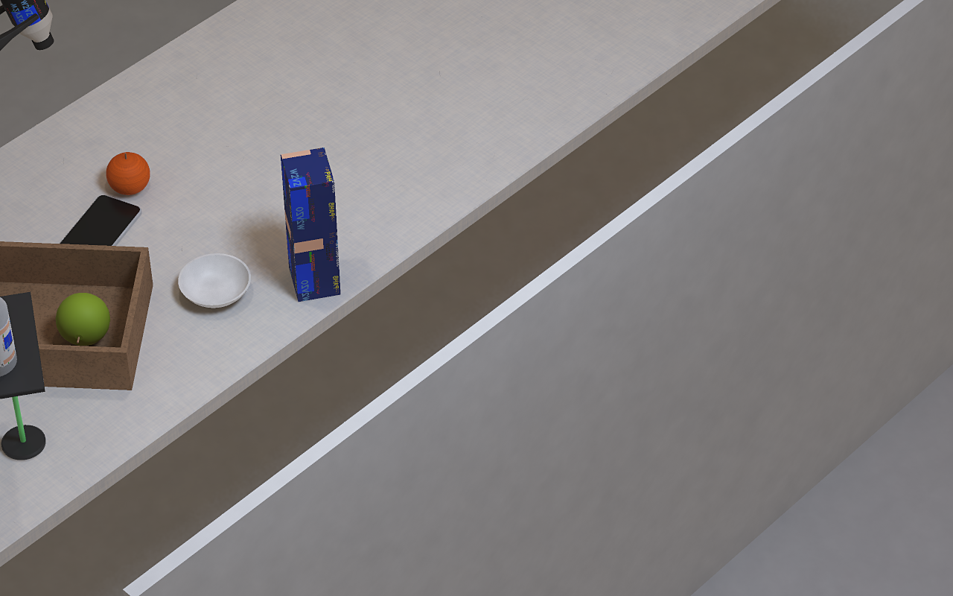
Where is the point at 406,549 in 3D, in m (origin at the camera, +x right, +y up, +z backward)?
(-0.092, -0.328, -3.378)

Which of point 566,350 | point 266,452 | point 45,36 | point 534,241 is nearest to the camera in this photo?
point 566,350

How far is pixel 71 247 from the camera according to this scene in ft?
11.797

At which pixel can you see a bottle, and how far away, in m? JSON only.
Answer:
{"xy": [36, 27], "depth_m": 3.775}

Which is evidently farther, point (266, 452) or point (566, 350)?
point (266, 452)

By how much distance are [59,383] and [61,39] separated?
70.21 inches

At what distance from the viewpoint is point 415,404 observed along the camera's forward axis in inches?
125.92

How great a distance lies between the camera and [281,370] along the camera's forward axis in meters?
4.535

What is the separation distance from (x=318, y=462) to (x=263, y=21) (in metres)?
1.152

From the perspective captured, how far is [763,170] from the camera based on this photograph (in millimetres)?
3588

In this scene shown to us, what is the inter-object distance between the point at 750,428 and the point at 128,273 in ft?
3.353

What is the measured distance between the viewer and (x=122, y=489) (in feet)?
14.261

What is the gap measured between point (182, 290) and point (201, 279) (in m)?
0.053

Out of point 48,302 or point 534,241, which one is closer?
point 48,302

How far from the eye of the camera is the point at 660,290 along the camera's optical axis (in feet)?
11.622

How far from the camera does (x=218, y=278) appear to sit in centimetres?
365.4

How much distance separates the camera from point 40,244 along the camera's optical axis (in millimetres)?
3600

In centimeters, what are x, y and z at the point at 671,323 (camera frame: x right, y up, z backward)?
(27.2, -3.6, -361.9)
